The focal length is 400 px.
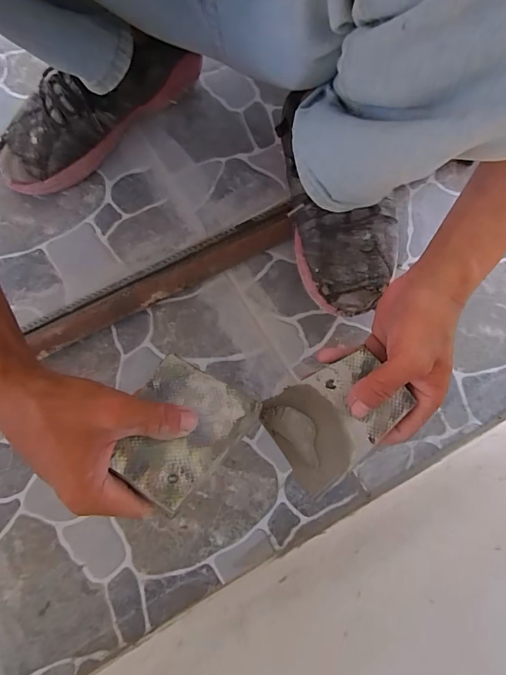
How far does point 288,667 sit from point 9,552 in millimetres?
316

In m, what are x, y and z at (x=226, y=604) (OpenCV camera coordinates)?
(-0.025, 0.244, 0.372)

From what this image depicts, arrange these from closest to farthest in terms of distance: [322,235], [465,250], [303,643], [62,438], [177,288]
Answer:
[62,438] → [303,643] → [465,250] → [322,235] → [177,288]

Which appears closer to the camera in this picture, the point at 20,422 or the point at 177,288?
the point at 20,422

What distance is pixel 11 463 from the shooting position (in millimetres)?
433

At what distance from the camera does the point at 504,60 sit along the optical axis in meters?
0.125

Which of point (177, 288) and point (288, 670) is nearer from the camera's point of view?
point (288, 670)

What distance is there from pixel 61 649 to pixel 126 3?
1.961 ft

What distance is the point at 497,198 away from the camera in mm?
294

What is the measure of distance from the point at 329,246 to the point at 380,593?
11.59 inches

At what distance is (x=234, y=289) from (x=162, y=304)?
0.087 metres

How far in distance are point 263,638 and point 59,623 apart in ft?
0.802

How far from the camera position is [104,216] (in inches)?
19.12

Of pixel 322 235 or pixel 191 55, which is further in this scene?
pixel 191 55

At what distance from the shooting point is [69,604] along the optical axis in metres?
0.405

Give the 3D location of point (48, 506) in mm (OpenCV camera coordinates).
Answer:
(-215, 176, 417)

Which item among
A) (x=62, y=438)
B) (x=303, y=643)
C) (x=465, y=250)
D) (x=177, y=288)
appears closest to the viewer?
(x=62, y=438)

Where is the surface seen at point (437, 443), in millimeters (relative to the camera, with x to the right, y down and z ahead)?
(198, 114, 442)

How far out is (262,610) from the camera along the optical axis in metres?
0.322

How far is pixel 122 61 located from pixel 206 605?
0.518m

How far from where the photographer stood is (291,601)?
31.4cm

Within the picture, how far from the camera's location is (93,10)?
14.23 inches

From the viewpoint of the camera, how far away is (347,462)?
12.42 inches
